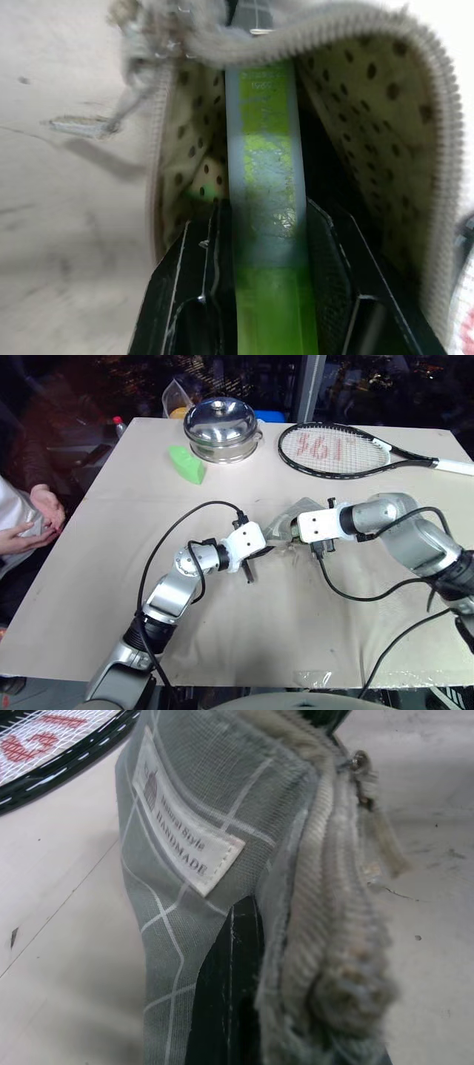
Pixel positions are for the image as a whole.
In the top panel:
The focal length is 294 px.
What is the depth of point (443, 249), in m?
0.06
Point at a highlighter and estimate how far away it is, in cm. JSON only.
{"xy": [267, 222], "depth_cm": 8.5}
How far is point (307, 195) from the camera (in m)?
0.09
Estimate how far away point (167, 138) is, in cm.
8.6
